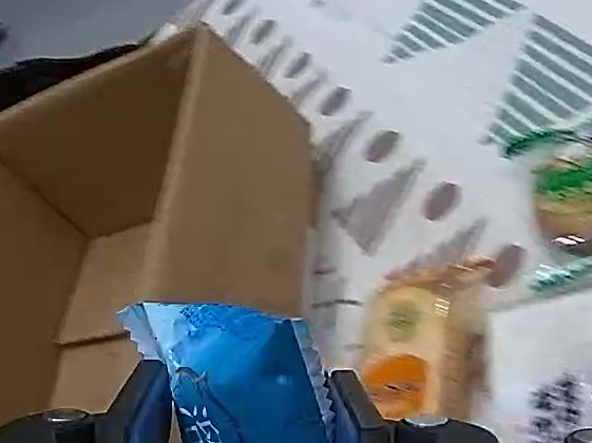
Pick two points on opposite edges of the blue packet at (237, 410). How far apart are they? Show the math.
Physical span ≈ 2.6 cm
Edges: (181, 438), (321, 371)
Span in the image = sqrt((321 - 181)^2 + (438 - 371)^2) = 155 px
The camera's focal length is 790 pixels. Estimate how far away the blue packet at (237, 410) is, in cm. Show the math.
Depth = focal length * physical span / span in the image = 790 * 2.6 / 155 = 13.3 cm
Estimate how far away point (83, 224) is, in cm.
43.5
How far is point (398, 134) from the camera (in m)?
0.36
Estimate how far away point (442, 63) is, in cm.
38.2
